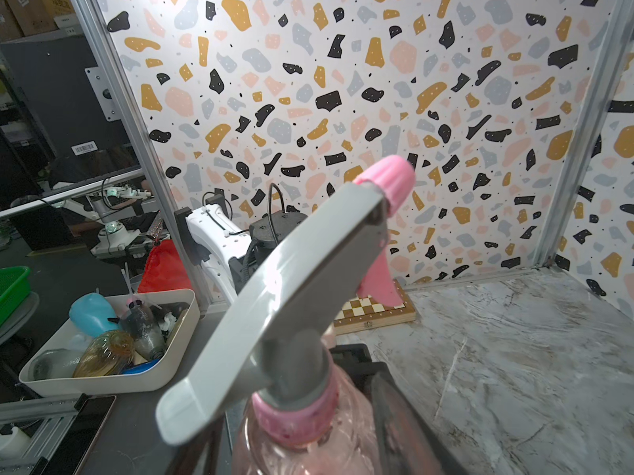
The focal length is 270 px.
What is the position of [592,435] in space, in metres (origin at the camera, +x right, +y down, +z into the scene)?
(0.440, 0.297, 0.463)

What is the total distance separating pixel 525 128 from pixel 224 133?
715 mm

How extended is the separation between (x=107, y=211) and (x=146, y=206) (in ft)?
0.326

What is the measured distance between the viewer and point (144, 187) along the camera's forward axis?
74.0 centimetres

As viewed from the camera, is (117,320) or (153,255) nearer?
(117,320)

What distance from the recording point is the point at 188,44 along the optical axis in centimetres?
53.0

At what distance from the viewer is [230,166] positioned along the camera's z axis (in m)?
0.649

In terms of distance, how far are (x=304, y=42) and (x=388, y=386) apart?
0.638m

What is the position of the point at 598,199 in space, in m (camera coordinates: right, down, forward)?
(0.663, -0.084, 0.682)

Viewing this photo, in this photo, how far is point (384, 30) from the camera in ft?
1.846

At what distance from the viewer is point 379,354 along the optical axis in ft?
2.017

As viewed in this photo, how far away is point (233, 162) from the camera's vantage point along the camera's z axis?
0.646 meters

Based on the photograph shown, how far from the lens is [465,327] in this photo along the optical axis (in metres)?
0.653

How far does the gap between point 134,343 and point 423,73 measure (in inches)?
35.48

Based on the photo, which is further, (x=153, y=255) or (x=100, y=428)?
(x=153, y=255)

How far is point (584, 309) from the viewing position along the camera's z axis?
66.5 cm

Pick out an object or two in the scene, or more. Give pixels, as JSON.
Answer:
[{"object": "pink collar", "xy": [299, 428]}]

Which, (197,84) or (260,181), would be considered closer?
(197,84)
